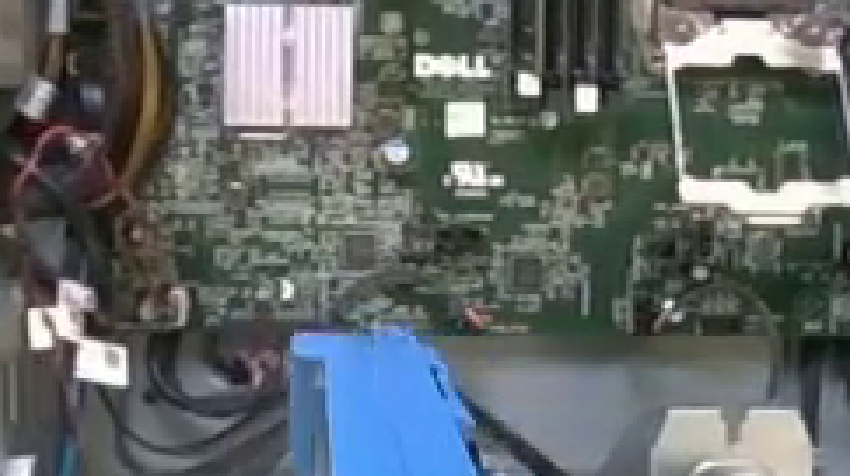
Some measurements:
Operator: is the small silver chip located at x=288, y=54 thinner than 20 millimetres across
(Y/N)
Robot: N
